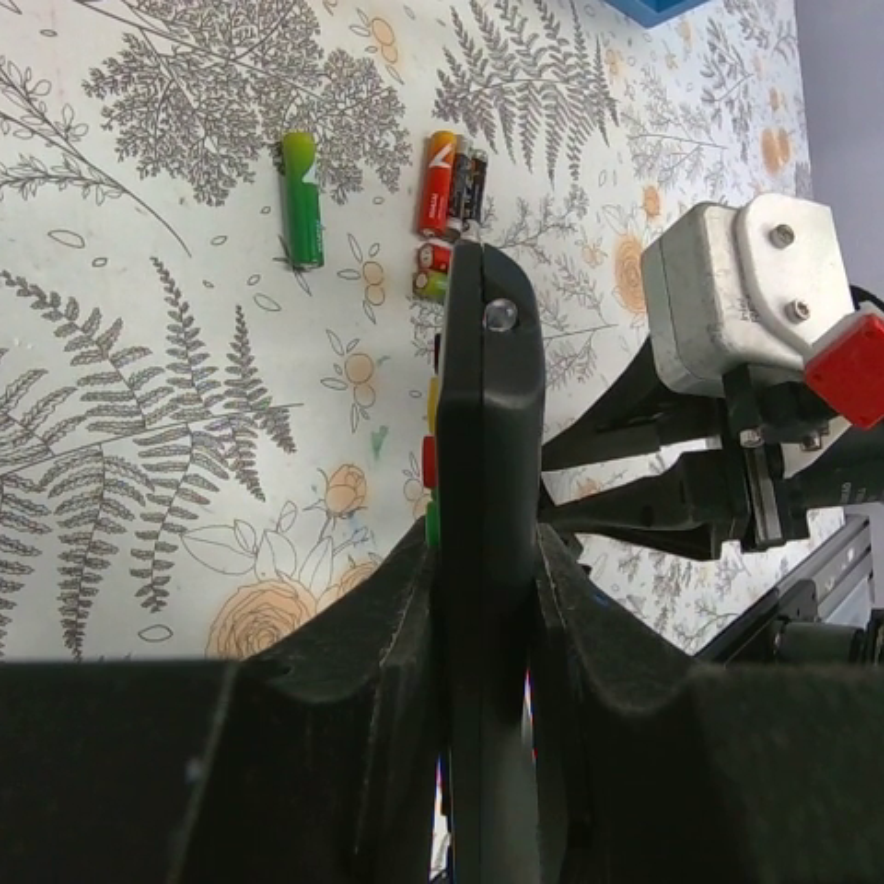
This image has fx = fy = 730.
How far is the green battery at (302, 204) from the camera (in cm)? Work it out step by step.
Real size ≈ 4.4 cm
Edge pixels: (297, 132), (307, 268)
Size in pixels = √((307 − 297)² + (268 − 132)²) = 136 px
Depth = focal length × real size / size in pixels = 730 × 4.4 / 136 = 23.6 cm
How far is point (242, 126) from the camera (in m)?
0.227
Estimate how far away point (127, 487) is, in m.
0.196
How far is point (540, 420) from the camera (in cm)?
8.6
